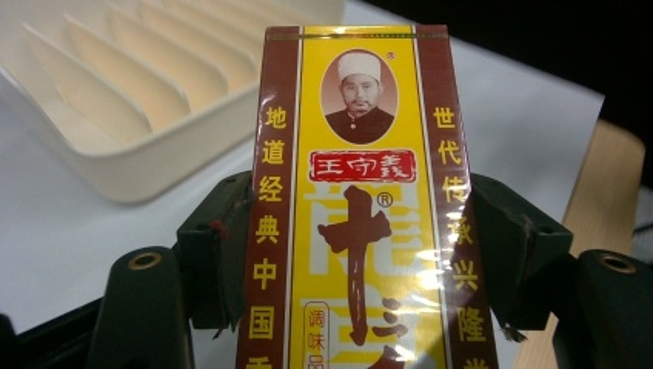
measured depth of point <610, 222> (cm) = 24.4
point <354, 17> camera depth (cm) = 43.7
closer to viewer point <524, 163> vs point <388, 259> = point <388, 259>
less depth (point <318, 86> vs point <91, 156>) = point <318, 86>
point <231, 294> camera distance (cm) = 6.8
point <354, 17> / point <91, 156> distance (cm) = 37.6
